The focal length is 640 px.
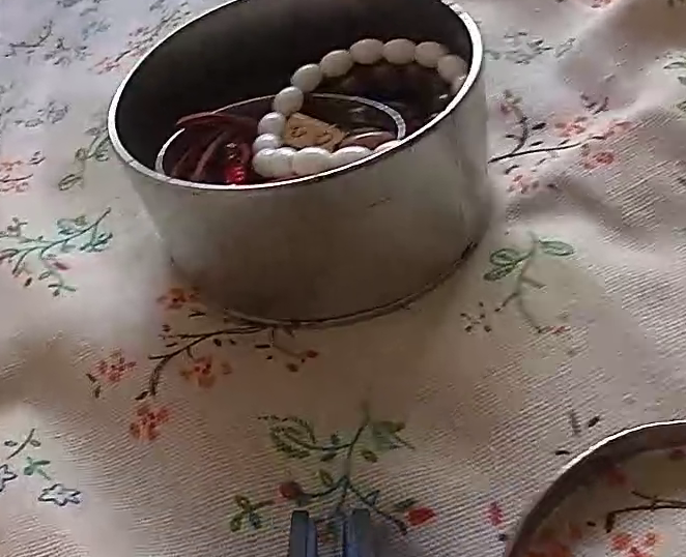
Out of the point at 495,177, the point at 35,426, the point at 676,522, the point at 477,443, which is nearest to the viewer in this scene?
the point at 676,522

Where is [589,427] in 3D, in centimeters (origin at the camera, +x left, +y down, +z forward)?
(-5.0, 2.9, 12.0)

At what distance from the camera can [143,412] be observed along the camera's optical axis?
141mm

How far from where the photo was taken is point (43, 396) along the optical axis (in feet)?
0.499

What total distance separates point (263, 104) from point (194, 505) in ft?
0.385

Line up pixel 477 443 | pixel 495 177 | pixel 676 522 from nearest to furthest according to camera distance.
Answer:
1. pixel 676 522
2. pixel 477 443
3. pixel 495 177

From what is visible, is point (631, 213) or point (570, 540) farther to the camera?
point (631, 213)

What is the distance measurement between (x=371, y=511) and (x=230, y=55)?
142mm

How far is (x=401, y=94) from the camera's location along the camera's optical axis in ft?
0.588

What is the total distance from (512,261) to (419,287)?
24mm

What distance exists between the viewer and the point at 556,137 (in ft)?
0.606

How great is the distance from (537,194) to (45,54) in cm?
31.9

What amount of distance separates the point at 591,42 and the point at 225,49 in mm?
119

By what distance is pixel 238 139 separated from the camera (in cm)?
17.8

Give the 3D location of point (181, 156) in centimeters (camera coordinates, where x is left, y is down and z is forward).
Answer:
(4.3, -3.4, 16.9)

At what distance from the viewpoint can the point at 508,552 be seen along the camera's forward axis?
10.6 cm

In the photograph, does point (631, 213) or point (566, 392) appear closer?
point (566, 392)

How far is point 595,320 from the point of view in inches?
5.31

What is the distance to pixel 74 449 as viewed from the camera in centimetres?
14.3

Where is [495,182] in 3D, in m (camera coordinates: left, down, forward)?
(-0.044, -0.029, 0.182)

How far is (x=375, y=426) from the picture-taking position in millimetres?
131

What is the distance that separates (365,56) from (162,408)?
11.5 centimetres

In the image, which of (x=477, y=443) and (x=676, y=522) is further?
(x=477, y=443)
